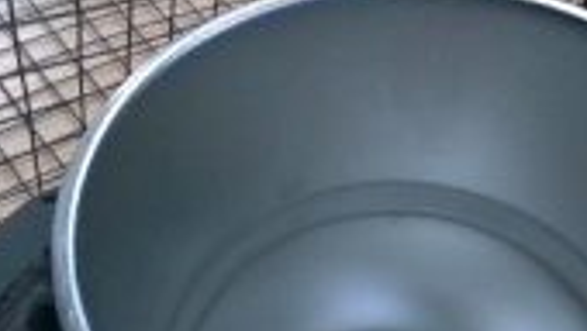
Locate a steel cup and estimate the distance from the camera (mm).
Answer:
(436, 294), 122 mm

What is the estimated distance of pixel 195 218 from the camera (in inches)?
3.93

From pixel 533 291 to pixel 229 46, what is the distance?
5.9 centimetres

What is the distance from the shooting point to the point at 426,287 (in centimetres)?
12.2

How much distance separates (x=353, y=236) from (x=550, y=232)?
0.099 feet

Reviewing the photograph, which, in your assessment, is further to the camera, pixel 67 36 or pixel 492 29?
pixel 67 36

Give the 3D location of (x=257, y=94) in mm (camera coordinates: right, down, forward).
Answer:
(-4, -9, 100)

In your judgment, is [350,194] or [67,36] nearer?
[350,194]

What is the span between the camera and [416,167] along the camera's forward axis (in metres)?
0.11

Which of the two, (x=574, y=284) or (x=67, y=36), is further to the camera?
(x=67, y=36)

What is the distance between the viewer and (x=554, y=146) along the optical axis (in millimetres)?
102

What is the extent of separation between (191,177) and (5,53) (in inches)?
8.05

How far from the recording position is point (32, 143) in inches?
8.74

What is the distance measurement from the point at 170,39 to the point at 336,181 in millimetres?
191

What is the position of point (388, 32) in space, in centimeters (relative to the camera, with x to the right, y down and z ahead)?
(1.3, -1.8, 10.1)

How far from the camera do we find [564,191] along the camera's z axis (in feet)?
0.34

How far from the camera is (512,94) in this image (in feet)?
0.34

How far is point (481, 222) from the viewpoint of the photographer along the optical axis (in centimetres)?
11.3
